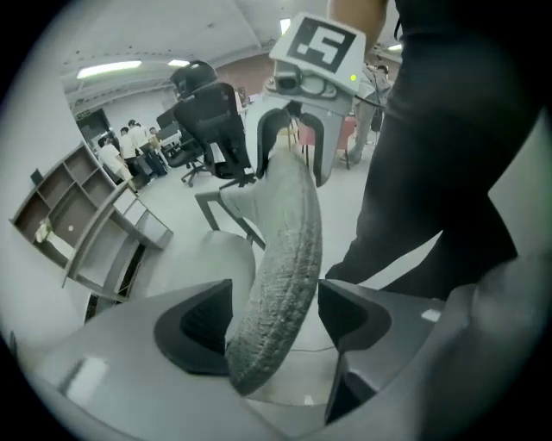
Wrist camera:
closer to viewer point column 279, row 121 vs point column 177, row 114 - Point column 279, row 121.
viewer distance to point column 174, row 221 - 1408 millimeters.
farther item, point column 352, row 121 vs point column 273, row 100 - Point column 352, row 121.
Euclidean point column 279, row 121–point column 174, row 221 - 1812 millimeters.
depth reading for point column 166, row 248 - 1153 millimeters.
